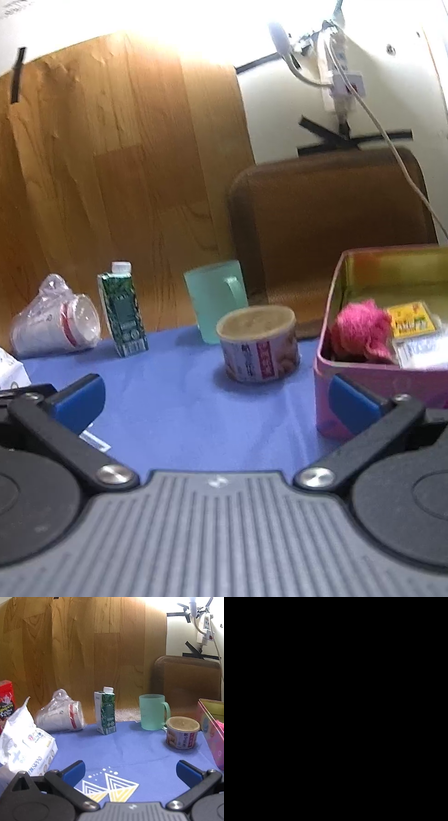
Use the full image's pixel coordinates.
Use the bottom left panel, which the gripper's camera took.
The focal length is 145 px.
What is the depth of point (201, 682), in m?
0.539
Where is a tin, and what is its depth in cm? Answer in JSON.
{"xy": [213, 748], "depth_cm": 30.9}
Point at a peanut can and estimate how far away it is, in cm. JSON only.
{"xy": [182, 733], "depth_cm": 31.7}
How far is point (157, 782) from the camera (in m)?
0.245
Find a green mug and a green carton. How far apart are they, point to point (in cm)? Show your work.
Green mug: pixel (152, 712), depth ≈ 41.1 cm
Green carton: pixel (106, 710), depth ≈ 38.6 cm
Offset in the image plane ≈ 13.0 cm
Depth offset = 41.1 - 38.6 = 2.5 cm
Total distance = sqrt(offset in the image plane^2 + depth offset^2) = sqrt(13.0^2 + 2.5^2) = 13.2 cm
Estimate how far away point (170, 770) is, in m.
0.272
